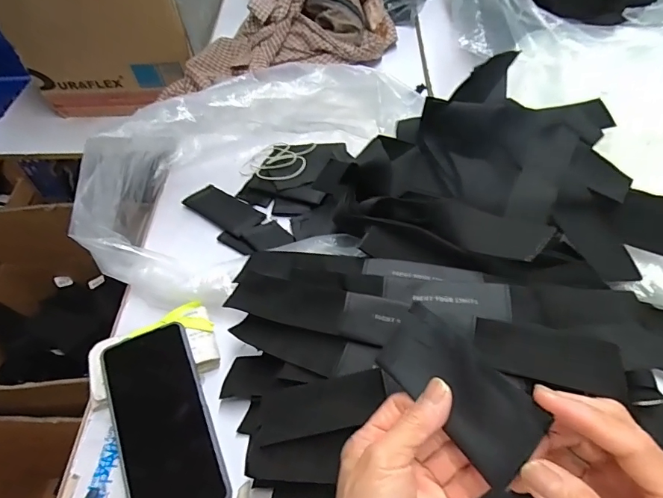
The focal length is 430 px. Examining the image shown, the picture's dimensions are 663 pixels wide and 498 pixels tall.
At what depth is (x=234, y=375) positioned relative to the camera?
1.333ft

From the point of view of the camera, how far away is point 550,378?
0.303 metres

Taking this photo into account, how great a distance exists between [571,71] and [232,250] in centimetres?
42.6

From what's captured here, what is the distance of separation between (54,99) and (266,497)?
79.7 cm

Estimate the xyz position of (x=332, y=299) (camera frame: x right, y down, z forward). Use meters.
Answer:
(0.001, 0.042, 0.360)

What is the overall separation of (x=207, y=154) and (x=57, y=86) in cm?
40.0

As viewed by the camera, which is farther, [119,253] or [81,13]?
[81,13]

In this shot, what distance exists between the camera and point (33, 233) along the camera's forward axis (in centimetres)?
98.7

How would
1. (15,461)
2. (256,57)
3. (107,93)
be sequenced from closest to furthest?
(256,57), (107,93), (15,461)

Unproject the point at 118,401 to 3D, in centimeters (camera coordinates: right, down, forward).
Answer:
(-19.2, 13.7, 39.2)

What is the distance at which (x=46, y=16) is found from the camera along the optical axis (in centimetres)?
74.4

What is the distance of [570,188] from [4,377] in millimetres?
1111

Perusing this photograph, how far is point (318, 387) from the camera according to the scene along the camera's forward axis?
33.9 centimetres

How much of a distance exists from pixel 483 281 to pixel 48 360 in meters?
1.026

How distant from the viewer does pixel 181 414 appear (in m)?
0.383

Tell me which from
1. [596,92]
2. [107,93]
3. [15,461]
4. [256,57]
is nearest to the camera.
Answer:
[596,92]

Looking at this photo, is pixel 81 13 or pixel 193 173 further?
pixel 81 13

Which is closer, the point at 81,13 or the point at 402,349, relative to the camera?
the point at 402,349

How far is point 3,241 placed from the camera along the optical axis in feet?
3.083

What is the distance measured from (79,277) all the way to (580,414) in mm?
1178

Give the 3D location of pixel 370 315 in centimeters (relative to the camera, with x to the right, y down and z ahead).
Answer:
(3.2, 5.5, 35.5)

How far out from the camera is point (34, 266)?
101.9 centimetres

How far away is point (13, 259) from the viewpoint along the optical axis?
0.979 meters
